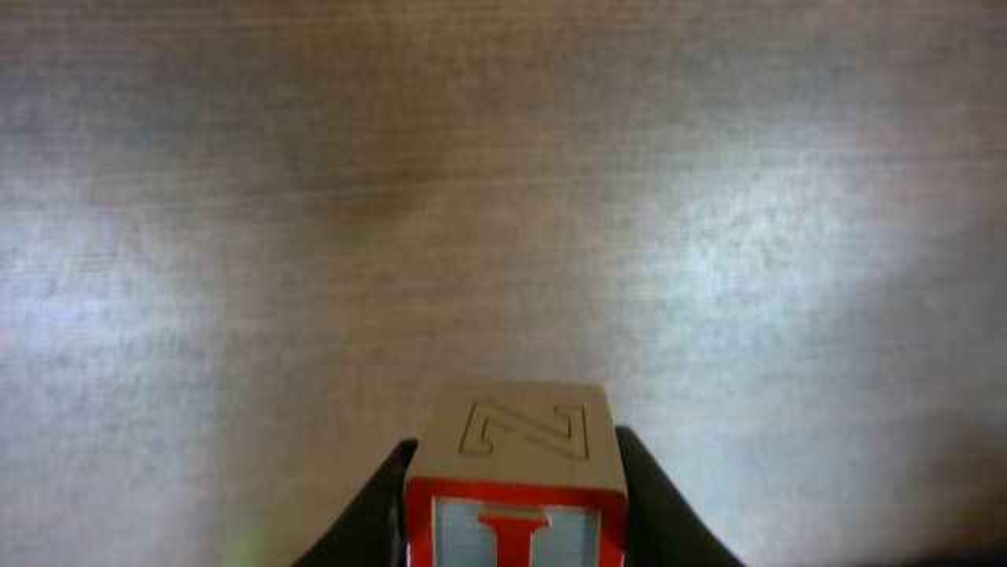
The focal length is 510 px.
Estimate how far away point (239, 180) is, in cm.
10.9
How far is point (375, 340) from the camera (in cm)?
14.0
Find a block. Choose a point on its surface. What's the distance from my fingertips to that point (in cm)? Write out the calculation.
Where the fingertips would meet: at (499, 465), depth ≈ 9.5 cm
Block: at (515, 479), depth ≈ 6.7 cm
Ahead = object depth − fingertip depth = 6.7 − 9.5 = -2.8 cm
Right of the fingertips ≈ 0.2 cm
Down from the fingertips ≈ -0.8 cm
Distance = √(ahead² + right² + down²) = √((-2.8)² + 0.2² + (-0.8)²) = 2.9 cm
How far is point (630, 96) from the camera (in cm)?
10.9
